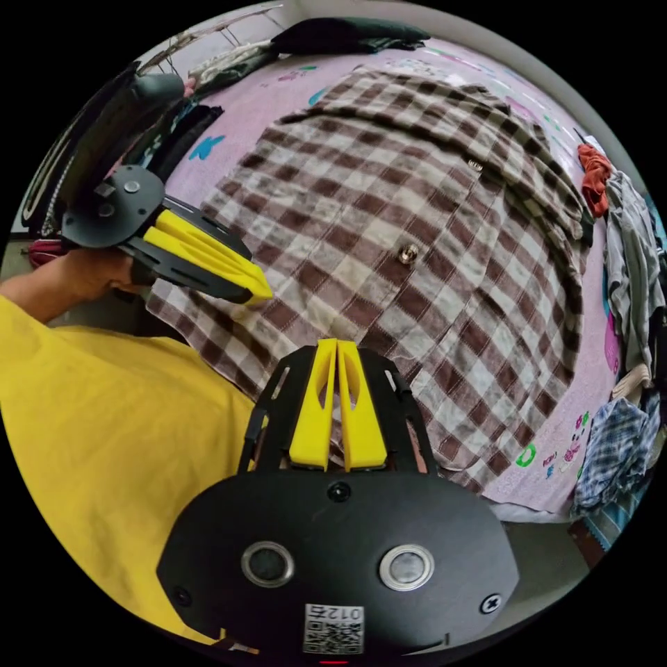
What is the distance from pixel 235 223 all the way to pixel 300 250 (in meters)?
0.12

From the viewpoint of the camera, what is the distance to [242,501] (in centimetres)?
3.8

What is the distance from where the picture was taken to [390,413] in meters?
0.07

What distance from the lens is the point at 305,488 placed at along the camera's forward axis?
0.04 metres

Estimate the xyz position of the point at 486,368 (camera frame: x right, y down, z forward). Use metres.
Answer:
(0.181, 0.034, 0.188)

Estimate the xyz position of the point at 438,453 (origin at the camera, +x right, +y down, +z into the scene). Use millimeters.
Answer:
(133, 144, 201)

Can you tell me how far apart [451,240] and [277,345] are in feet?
0.78

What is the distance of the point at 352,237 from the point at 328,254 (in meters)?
0.03

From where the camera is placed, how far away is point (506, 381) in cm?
18.6

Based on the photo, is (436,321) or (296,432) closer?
(296,432)

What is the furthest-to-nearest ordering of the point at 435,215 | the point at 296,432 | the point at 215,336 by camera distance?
the point at 215,336
the point at 435,215
the point at 296,432

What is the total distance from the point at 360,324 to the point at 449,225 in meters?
0.16

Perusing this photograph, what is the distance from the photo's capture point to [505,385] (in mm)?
187

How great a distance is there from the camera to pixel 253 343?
0.23 meters

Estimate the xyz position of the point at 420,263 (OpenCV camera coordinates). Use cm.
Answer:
(9.3, -8.2, 18.9)

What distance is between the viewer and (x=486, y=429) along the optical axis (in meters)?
0.20

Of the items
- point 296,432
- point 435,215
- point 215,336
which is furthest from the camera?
point 215,336

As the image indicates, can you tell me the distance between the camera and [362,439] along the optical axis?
6.3 centimetres

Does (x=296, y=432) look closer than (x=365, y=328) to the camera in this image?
Yes

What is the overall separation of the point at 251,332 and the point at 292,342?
6.2 cm

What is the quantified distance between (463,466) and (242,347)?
1.144ft

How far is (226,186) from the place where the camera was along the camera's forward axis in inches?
8.85
